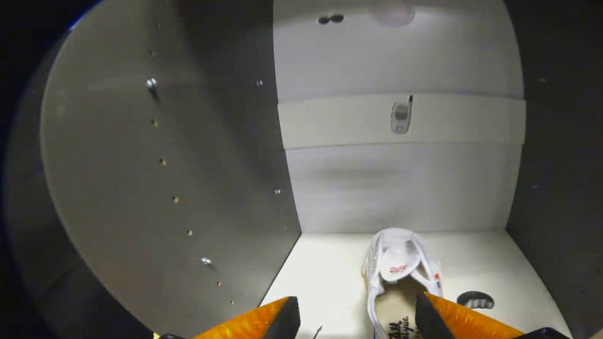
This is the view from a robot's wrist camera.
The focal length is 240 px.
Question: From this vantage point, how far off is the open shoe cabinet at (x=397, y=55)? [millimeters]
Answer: The depth is 266 millimeters.

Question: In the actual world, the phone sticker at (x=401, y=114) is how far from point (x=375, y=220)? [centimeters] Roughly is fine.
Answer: Roughly 19 centimeters.

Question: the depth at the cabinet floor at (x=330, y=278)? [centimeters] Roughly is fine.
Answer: About 27 centimeters from the camera.

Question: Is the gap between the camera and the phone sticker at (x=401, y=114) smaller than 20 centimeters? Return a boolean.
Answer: false

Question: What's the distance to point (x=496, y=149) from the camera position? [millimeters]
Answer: Around 250 millimeters.

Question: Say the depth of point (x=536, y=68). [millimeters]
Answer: 164 millimeters or so.

